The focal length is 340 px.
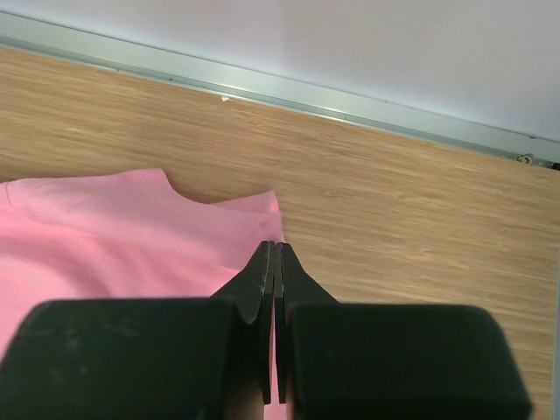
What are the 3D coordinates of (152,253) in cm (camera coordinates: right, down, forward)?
(-10.1, 3.4, 26.7)

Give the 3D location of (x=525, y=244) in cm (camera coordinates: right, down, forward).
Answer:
(22.8, 3.3, 31.7)

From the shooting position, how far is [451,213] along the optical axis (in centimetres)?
31.1

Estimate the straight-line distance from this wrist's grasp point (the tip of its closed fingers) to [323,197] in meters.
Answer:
0.156

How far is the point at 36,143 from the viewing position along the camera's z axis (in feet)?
0.897

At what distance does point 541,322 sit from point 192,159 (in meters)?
0.344

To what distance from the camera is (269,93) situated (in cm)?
32.1

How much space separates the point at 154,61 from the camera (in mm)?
308

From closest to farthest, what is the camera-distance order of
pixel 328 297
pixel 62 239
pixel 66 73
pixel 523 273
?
pixel 328 297 → pixel 62 239 → pixel 66 73 → pixel 523 273

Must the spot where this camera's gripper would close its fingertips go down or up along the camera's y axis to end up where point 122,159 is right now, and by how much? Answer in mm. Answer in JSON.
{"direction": "up", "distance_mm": 59}

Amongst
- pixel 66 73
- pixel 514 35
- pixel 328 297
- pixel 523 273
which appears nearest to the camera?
pixel 328 297

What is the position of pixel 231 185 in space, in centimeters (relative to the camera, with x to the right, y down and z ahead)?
(-4.2, -2.1, 28.9)

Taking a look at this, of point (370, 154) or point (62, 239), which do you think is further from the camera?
point (370, 154)

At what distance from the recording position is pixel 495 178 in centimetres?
32.1

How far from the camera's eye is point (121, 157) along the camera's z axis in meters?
0.281

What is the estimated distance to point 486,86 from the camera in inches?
11.58

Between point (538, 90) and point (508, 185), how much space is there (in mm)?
85

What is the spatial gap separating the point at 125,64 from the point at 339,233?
0.242m

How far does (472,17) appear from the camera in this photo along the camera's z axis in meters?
0.223

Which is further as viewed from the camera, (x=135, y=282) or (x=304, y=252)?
(x=304, y=252)

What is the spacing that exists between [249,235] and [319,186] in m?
0.075

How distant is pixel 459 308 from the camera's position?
0.034m

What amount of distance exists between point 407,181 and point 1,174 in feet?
1.107

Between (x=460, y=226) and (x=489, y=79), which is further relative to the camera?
(x=460, y=226)

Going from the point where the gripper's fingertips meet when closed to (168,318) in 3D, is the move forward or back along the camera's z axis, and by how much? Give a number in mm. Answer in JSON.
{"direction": "back", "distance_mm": 116}

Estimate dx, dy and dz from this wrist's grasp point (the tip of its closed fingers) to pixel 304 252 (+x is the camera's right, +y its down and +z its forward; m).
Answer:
(0.022, 0.018, 0.140)

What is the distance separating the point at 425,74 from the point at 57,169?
31.6 cm
